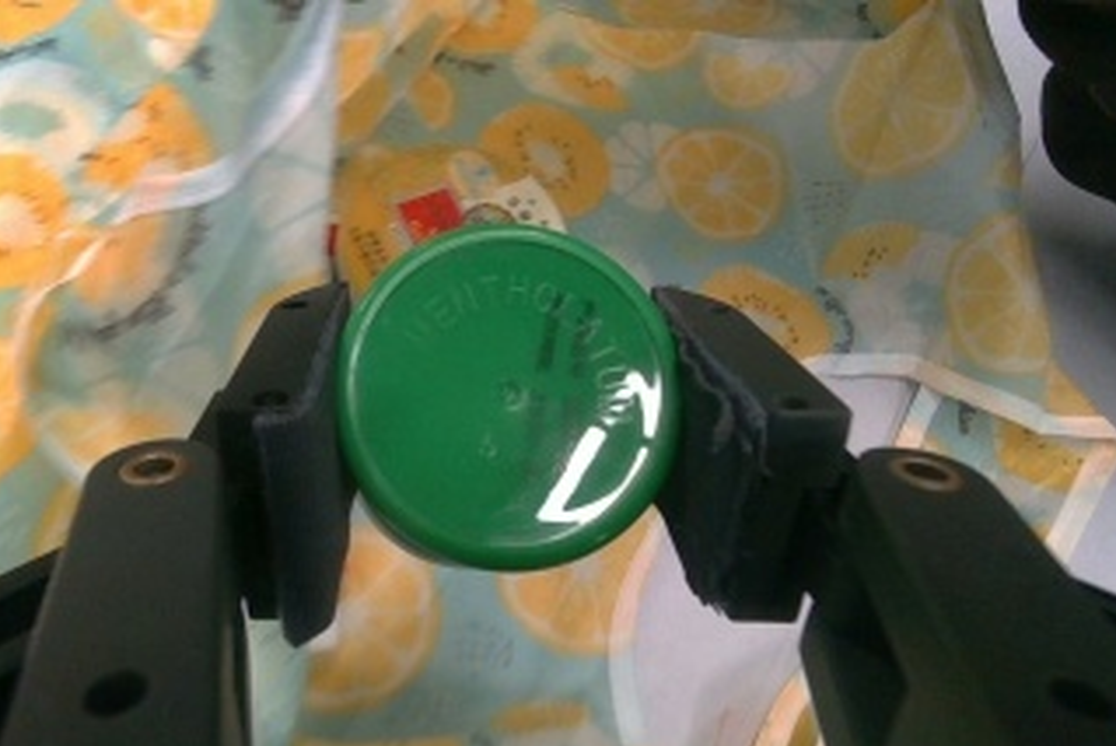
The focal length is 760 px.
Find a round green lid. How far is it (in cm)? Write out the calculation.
Pixel: (505, 355)
Edges: (509, 225), (509, 569)
Size in pixels = 569 - 225 = 344 px
True size ~ 3.6 cm
Distance = focal length * true size / size in pixels = 760 * 3.6 / 344 = 8.0 cm
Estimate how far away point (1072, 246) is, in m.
0.301
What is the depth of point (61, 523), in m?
0.203
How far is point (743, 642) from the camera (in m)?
0.225
